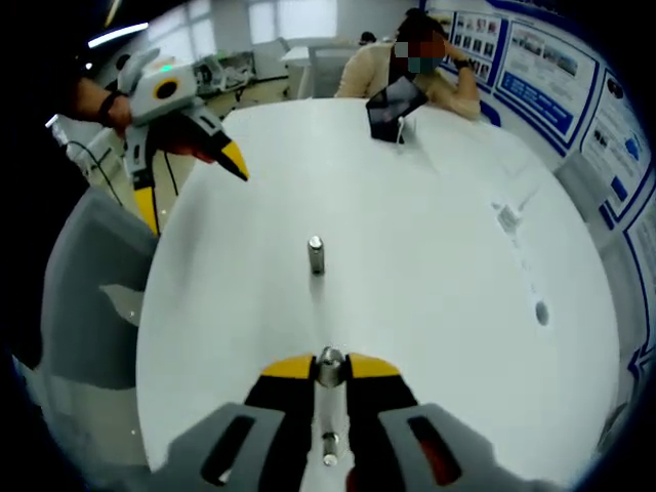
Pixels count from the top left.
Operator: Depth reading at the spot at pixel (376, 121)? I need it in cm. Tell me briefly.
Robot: Roughly 40.5 centimeters from the viewpoint.
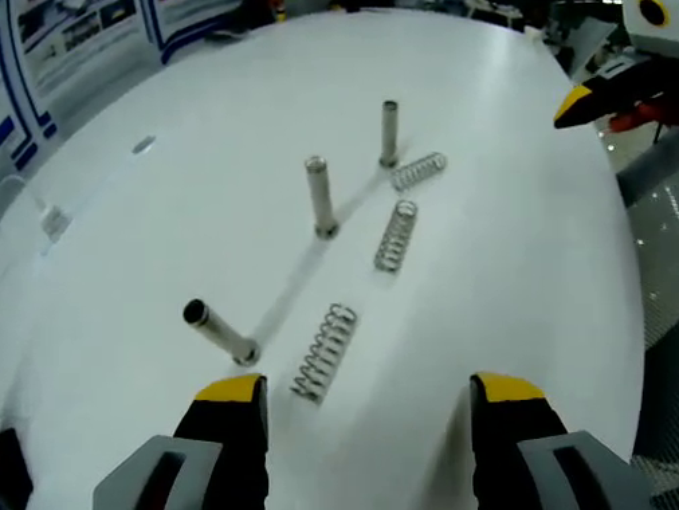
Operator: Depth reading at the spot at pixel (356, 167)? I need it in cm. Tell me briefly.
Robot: Roughly 23.2 centimeters from the viewpoint.
